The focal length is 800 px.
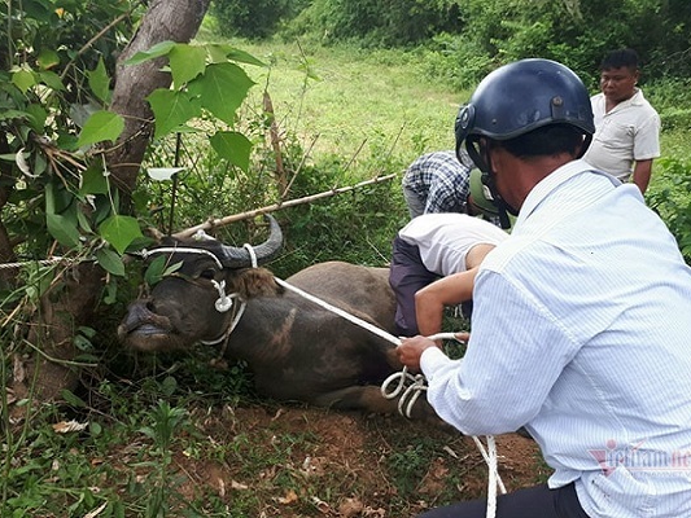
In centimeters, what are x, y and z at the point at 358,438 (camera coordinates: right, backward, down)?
(7, -414, 93)

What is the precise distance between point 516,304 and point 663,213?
18.2 feet

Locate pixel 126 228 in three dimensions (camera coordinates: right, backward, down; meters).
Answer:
(-0.77, -2.80, -0.11)

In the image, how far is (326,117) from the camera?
39.6 ft

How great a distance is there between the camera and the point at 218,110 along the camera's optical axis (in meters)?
2.27

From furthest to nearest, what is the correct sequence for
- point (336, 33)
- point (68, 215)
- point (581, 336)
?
point (336, 33) > point (68, 215) > point (581, 336)

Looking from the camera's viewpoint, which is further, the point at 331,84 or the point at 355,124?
the point at 331,84

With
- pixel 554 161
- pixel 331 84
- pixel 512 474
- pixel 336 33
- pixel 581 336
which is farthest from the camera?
pixel 336 33

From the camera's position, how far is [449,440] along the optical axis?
4.24m

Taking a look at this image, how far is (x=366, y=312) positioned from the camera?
468 cm

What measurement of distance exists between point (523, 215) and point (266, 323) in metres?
2.26

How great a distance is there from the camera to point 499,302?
182 cm

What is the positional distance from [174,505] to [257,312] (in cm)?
116

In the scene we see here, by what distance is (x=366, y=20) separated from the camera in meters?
23.4

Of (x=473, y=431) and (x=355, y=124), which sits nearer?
(x=473, y=431)

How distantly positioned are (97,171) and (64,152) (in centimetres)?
17

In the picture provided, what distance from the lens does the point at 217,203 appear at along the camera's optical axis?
5205mm

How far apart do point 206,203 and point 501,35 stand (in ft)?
49.0

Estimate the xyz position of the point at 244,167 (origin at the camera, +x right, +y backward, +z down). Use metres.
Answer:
(-0.33, -2.57, -0.29)

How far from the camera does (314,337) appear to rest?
424cm

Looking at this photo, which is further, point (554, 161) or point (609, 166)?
point (609, 166)

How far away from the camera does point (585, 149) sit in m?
2.26

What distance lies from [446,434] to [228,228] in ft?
6.22
